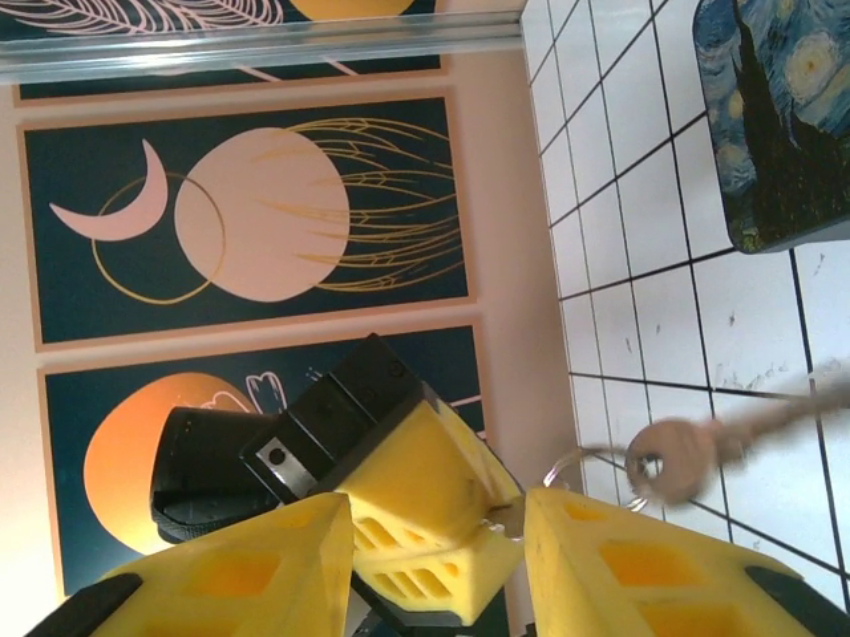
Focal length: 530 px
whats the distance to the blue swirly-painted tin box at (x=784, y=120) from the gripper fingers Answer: 21.6 cm
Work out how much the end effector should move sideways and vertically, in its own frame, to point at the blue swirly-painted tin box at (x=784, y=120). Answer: right: 14.1 cm, up: 5.3 cm
